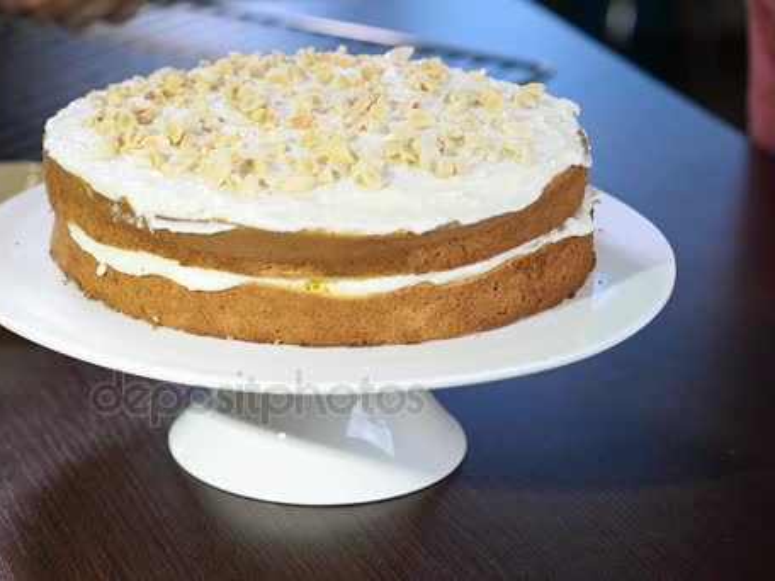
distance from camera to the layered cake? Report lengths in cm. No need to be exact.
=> 85 cm
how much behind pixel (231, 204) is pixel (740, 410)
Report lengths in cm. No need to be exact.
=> 13 cm
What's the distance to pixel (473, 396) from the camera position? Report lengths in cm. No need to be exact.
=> 99 cm
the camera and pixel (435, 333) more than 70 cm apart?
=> Yes
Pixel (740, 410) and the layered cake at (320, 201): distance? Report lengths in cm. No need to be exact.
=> 25 cm
